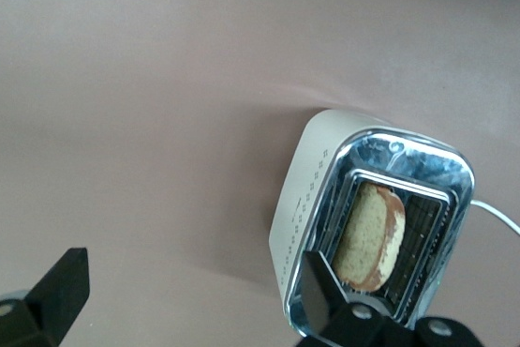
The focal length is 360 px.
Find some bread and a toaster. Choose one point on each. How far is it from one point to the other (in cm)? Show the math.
Bread: pixel (370, 238), depth ~ 35.0 cm
Toaster: pixel (309, 191), depth ~ 40.2 cm
Offset across the image ~ 5.9 cm
Depth offset = 40.2 - 35.0 = 5.2 cm
Total distance = sqrt(offset across the image**2 + depth offset**2) = sqrt(5.9**2 + 5.2**2) = 7.9 cm
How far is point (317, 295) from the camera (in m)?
0.123
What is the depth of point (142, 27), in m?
0.516
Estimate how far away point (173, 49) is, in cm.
52.0
